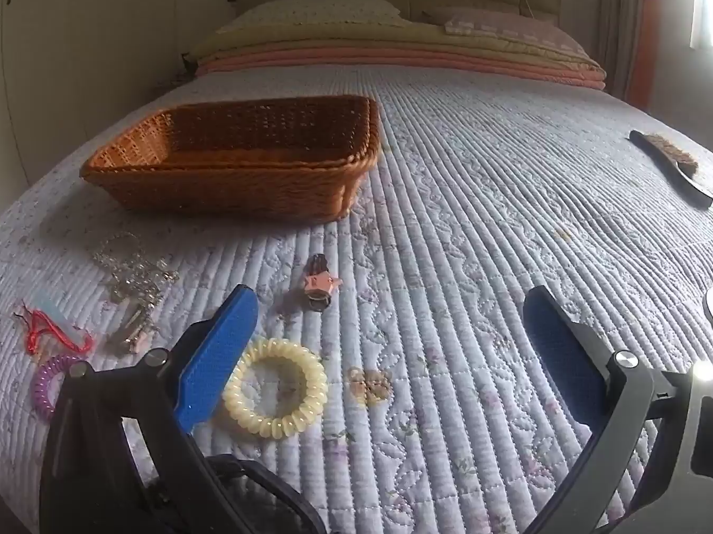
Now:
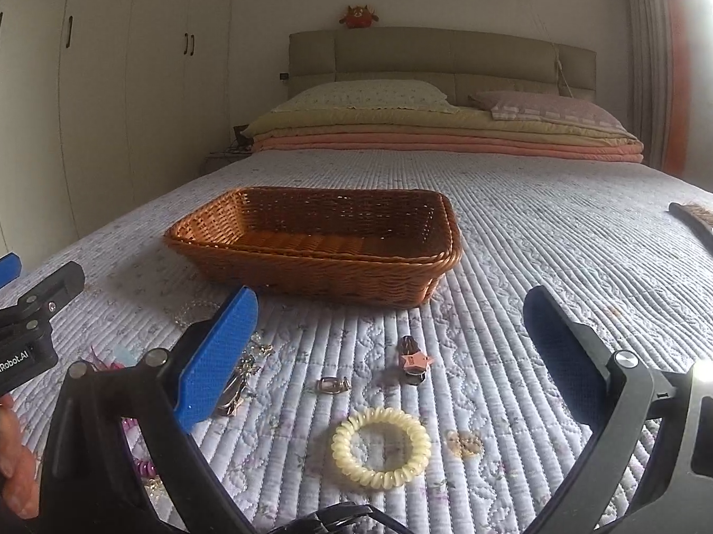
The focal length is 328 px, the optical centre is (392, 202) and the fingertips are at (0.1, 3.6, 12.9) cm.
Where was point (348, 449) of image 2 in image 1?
[237, 389]
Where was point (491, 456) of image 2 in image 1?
[402, 403]
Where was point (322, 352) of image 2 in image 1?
[225, 276]
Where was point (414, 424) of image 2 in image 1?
[310, 359]
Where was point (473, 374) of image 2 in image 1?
[389, 300]
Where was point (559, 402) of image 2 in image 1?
[492, 342]
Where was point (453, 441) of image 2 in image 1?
[357, 382]
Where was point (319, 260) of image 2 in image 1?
[222, 170]
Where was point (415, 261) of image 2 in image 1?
[321, 166]
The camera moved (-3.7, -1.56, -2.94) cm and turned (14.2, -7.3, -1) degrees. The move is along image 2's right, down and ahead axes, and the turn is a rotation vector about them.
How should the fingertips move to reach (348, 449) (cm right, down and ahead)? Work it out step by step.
Same point in image 1: (237, 389)
Lens distortion: too large to triangulate
Estimated depth ≈ 13.7 cm
Right of the camera ≈ -2.4 cm
Down from the camera ≈ 13.3 cm
From the fingertips = (right, down, depth) − fingertips = (-2.4, 13.3, 13.7) − (0.1, 3.6, 12.9) = (-2.5, 9.7, 0.8) cm
Between the fingers? no
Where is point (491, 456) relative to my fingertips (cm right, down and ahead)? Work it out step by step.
Same point in image 1: (402, 403)
Lens distortion: too large to triangulate
Estimated depth ≈ 13.4 cm
Right of the camera ≈ 5.5 cm
Down from the camera ≈ 14.1 cm
From the fingertips = (right, down, depth) − fingertips = (5.5, 14.1, 13.4) − (0.1, 3.6, 12.9) = (5.4, 10.5, 0.5) cm
Between the fingers? no
